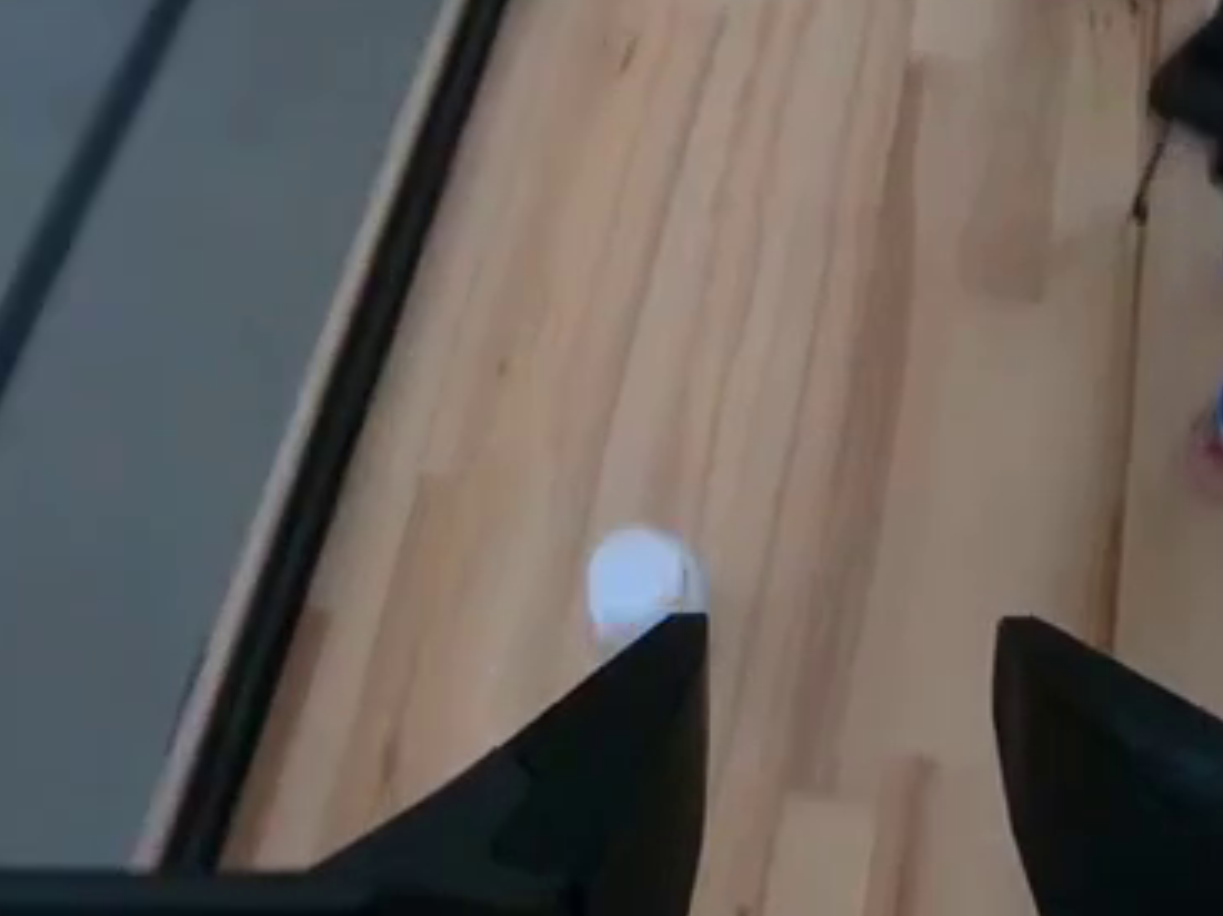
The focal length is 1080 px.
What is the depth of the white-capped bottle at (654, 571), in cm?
43.6
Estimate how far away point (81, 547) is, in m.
1.51
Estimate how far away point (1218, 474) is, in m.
0.49
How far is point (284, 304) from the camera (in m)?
1.64
